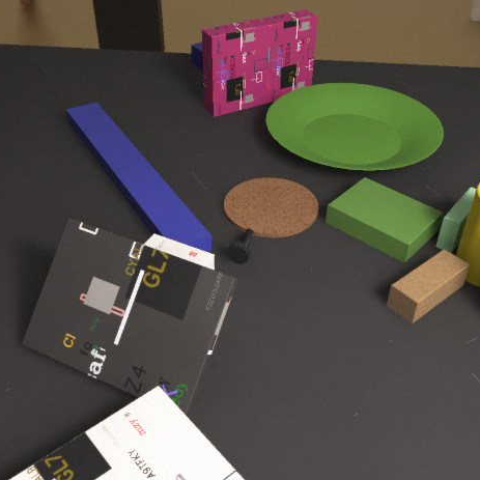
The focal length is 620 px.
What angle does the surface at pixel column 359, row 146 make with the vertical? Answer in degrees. 90°
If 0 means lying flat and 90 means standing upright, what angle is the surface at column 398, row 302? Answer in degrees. 90°
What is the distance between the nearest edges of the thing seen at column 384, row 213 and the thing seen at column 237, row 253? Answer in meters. 0.07 m
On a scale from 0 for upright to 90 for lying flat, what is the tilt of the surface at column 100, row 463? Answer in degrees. 90°
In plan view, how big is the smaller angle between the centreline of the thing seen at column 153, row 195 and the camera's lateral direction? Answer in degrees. 60°
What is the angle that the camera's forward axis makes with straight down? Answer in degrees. 50°
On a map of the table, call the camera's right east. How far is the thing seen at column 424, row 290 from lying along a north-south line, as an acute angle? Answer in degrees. 50°
